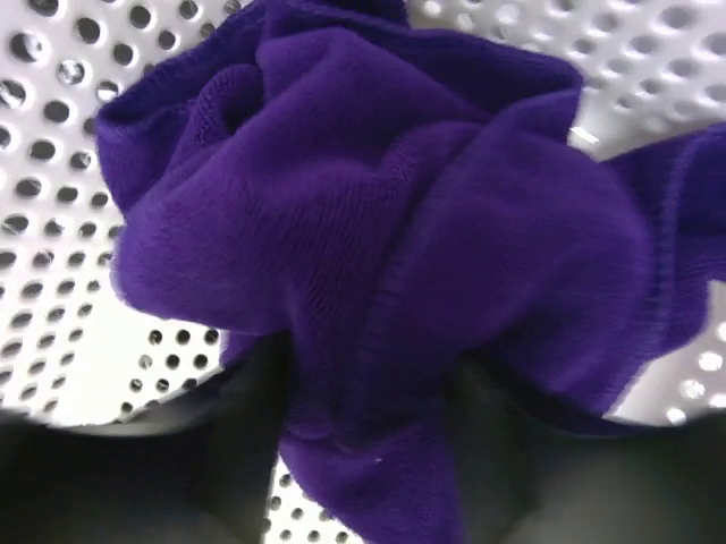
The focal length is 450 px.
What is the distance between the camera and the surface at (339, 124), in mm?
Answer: roughly 110mm
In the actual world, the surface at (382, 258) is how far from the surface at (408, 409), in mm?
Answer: roughly 39mm
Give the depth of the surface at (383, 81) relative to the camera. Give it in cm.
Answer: roughly 11cm
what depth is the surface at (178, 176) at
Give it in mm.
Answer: roughly 110mm
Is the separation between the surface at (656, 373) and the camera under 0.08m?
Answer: no
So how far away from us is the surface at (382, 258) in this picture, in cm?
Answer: roughly 11cm
